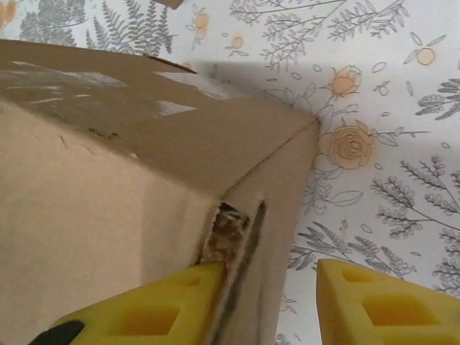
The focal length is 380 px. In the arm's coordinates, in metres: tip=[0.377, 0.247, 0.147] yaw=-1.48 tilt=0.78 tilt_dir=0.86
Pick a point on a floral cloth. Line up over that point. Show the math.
Floral cloth: at (411, 25)
Spot straight below the gripper: (273, 278)
Error right in the image ≈ 0.007 m
Error up in the image ≈ 0.106 m
Image right, in the arm's axes = (cos(yaw), sin(yaw)) = (cos(-1.48), sin(-1.48)) = (0.091, -0.996)
Image up, in the arm's axes = (-sin(yaw), cos(yaw)) = (0.996, 0.091)
Move = error right × image right + error up × image up = 0.007 × (0.091, -0.996) + 0.106 × (0.996, 0.091) = (0.106, 0.003) m
Target = tip + move = (0.377, 0.247) + (0.106, 0.003) = (0.483, 0.250) m
Distance to move = √(0.106² + 0.003²) = 0.106 m
Lined up already (within 0.02 m)? 0.106 ≥ 0.02, so no
